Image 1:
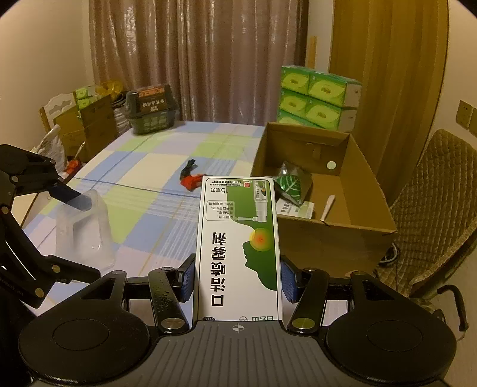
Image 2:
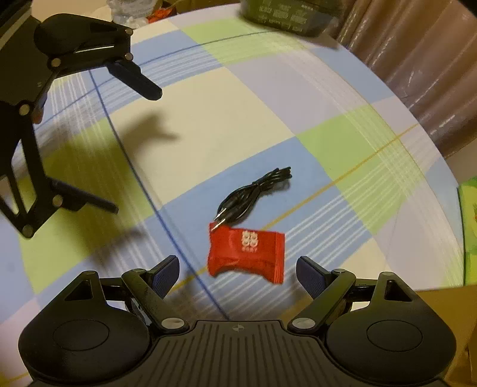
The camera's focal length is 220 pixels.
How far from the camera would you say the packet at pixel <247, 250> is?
183 mm or so.
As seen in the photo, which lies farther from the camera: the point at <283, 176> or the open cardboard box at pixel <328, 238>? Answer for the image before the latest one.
The point at <283, 176> is more distant.
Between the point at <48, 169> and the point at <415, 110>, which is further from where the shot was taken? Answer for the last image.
the point at <415, 110>
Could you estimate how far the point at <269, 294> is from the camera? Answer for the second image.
Depth: 183 mm.
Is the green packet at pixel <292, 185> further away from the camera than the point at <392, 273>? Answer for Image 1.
No.
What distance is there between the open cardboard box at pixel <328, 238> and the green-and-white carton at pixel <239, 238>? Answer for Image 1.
About 175 mm apart.
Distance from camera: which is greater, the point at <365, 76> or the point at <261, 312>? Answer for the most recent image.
I think the point at <365, 76>.
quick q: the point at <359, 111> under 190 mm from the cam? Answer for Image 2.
No.
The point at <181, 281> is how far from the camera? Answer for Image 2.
Approximately 178 mm.
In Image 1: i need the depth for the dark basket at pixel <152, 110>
Roughly 713 mm from the viewpoint.
